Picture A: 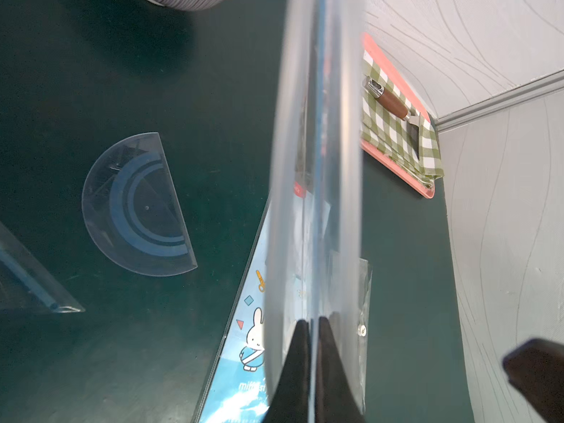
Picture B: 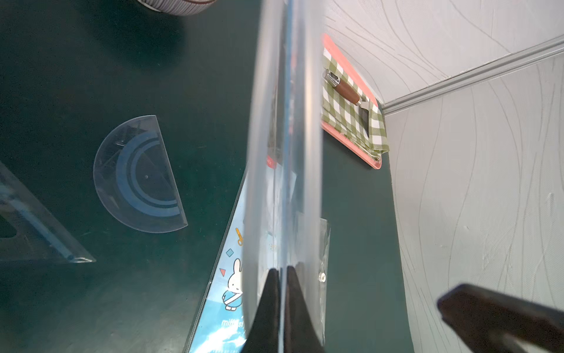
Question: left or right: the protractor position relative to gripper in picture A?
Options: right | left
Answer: left

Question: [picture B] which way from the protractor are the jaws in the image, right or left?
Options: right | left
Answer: right

